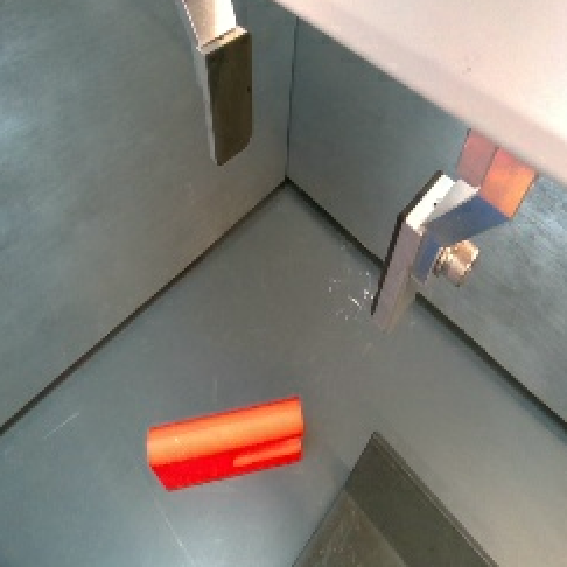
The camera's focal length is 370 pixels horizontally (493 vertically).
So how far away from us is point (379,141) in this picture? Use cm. The camera is 36 cm from point (379,141).
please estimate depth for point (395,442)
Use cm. About 28 cm from the camera.
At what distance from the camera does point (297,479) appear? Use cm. Looks like 27 cm.
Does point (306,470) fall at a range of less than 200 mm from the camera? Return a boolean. False
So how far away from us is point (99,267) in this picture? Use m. I'd say 0.31 m.
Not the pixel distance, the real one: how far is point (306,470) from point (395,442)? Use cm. I get 7 cm.
